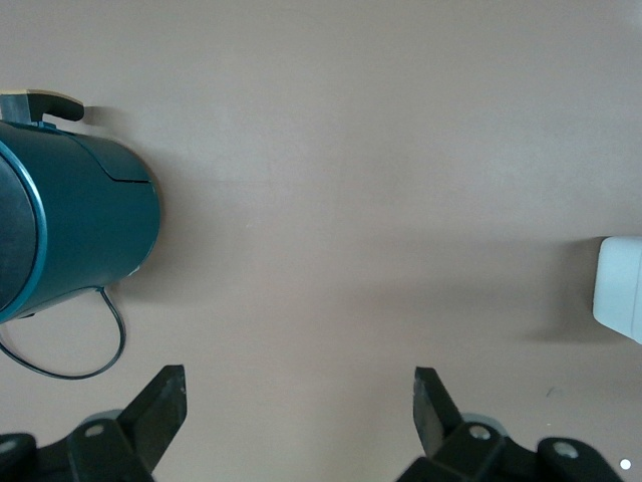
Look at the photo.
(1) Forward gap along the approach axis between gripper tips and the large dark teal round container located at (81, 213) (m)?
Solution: 0.254 metres
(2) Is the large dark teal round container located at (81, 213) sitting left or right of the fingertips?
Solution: left
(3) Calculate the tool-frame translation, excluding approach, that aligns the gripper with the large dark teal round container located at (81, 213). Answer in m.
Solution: 0.248 metres left and 0.074 metres up
